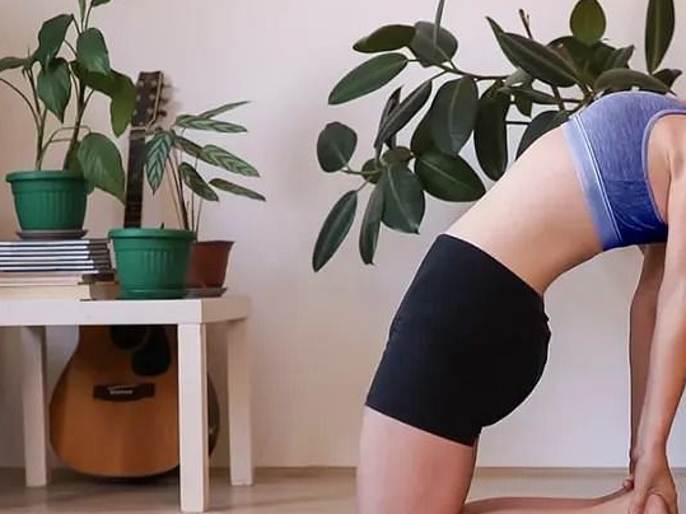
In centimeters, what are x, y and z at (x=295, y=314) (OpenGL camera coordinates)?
(-12, -15, -391)

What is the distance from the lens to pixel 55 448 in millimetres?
3702

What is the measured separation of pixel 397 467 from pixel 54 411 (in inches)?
66.7

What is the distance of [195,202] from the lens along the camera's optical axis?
12.9ft

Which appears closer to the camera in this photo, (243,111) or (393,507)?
(393,507)

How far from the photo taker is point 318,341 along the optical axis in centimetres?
390

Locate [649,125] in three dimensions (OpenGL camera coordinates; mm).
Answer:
(455, 195, -2203)

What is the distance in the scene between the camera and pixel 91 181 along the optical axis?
11.2ft

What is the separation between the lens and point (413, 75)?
385 cm

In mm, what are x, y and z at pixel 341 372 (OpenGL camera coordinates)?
(-3, -302, -3888)

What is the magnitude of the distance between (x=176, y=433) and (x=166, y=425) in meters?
0.03

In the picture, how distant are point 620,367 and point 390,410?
5.62ft

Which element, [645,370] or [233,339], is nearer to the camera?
[645,370]

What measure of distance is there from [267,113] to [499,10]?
2.15 ft

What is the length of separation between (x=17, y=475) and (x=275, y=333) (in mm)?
773

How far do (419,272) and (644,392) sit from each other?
41 cm

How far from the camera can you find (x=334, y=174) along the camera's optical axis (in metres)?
3.91

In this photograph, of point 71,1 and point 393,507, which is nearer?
point 393,507

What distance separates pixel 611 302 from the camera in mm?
3810

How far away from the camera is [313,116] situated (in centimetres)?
389

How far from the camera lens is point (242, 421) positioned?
3675 millimetres
